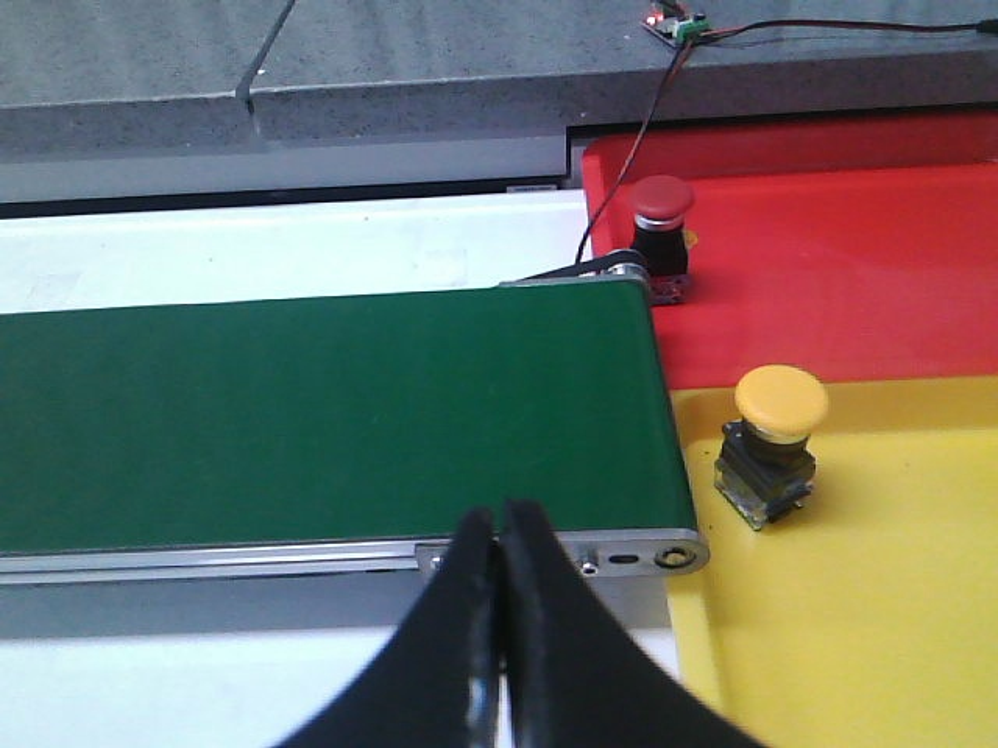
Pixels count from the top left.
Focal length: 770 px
1. To protect a centred gripper from the yellow plastic tray located at x=836, y=627, on which side should a bumper pad go, right or left?
Right.
2. If the robot turns its camera a little to the right, does the yellow plastic tray located at x=836, y=627 move toward the middle of the view?
Yes.
3. Moving sideways at a steady speed, the red button located at x=660, y=198 would exit the picture quickest by heading which way, left or right?
Right.
